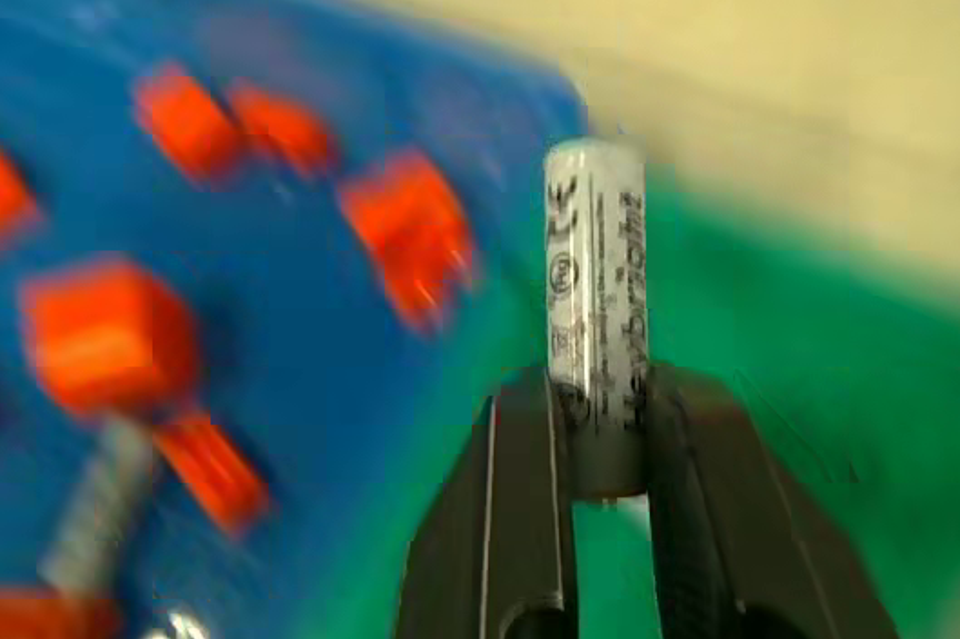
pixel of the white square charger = not found
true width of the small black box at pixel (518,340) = not in frame
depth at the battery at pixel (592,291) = 9.4 cm
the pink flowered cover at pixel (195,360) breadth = not found
